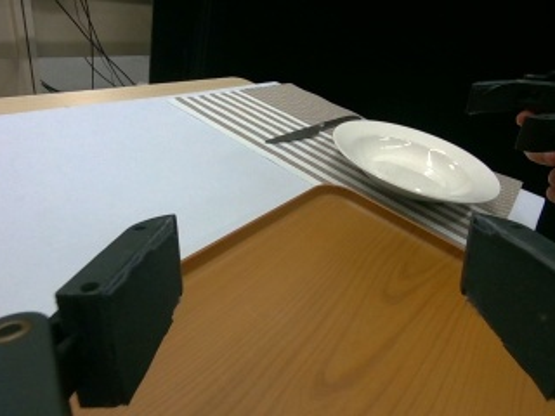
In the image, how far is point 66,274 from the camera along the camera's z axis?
9.87 inches

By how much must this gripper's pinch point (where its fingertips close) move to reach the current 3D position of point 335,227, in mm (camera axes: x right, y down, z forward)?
(41, 11, 243)

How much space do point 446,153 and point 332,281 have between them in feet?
1.036

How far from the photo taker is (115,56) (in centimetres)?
182.8

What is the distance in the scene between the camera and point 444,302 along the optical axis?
0.984 feet

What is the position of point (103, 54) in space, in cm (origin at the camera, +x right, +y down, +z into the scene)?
(-79.6, -70.3, 174.9)

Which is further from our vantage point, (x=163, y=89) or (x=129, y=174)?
(x=163, y=89)

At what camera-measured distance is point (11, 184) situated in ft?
1.035

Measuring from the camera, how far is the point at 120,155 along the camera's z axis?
391 mm

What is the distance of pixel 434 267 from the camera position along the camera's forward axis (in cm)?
33.6

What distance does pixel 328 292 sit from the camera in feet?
0.927

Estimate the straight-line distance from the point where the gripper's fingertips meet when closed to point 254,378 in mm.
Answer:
137

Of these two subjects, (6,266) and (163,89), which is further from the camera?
(163,89)

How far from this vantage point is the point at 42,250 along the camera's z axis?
0.263m

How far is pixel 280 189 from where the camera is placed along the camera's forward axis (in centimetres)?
40.1

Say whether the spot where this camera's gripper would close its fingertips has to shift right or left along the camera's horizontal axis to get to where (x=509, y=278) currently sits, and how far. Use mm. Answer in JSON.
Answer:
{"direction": "right", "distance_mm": 37}

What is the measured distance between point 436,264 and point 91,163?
0.338 metres

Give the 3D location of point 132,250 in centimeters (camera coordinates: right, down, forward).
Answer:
(-2.7, 0.8, 7.1)

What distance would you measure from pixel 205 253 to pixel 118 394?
218 millimetres

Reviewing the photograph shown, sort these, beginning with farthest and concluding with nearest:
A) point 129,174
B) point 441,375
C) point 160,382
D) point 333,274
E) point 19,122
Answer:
point 19,122 > point 129,174 > point 333,274 > point 441,375 > point 160,382

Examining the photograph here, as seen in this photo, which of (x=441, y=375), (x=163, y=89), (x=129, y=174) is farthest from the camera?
(x=163, y=89)

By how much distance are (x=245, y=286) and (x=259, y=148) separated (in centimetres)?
24.4

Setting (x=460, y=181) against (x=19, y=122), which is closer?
(x=19, y=122)

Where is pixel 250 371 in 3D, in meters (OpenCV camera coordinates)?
(-0.015, 0.094, 0.216)

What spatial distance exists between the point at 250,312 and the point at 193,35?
53.64 inches

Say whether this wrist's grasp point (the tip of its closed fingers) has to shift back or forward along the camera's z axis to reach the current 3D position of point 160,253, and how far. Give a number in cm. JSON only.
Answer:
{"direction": "back", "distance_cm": 3.6}

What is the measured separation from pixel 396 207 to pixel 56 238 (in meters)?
0.325
